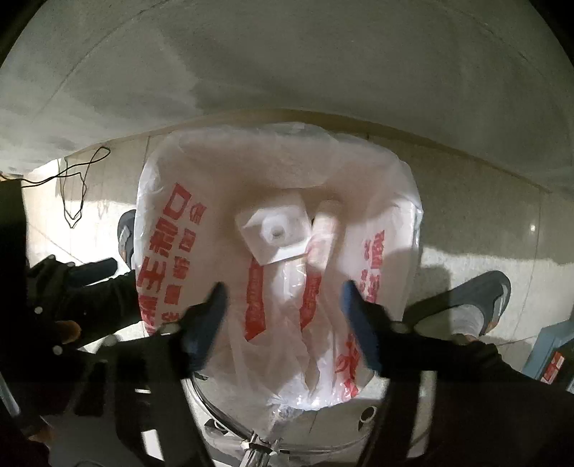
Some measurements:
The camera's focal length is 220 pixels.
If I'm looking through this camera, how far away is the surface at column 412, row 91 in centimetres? 9.2
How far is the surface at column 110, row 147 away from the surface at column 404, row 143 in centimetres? 74.6
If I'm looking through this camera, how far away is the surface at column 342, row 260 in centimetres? 30.0
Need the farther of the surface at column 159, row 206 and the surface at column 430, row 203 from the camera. surface at column 430, row 203
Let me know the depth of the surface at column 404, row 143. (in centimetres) 32.2
